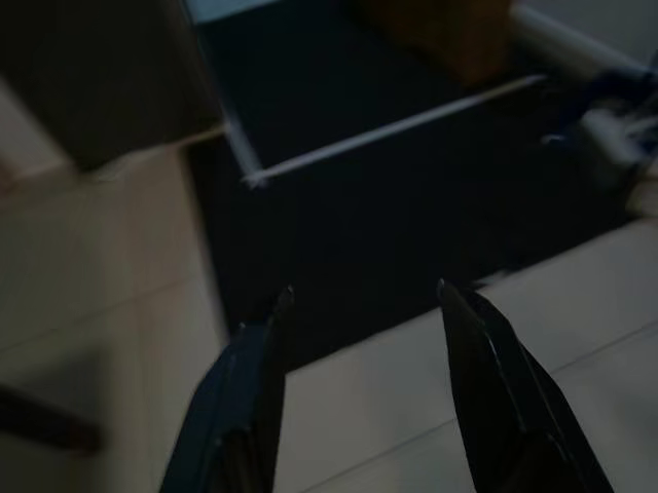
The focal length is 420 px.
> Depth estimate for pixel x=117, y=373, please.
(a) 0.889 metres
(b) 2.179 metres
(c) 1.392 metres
(a) 0.889 metres
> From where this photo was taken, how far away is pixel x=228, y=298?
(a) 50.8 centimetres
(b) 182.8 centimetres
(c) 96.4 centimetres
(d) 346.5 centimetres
(c) 96.4 centimetres
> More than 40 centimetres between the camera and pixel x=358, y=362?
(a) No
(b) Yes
(b) Yes
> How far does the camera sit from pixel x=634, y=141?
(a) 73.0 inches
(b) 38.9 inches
(b) 38.9 inches
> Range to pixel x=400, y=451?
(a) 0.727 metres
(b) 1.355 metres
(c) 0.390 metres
(a) 0.727 metres
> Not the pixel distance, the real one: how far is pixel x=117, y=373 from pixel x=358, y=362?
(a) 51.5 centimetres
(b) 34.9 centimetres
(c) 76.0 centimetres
(a) 51.5 centimetres
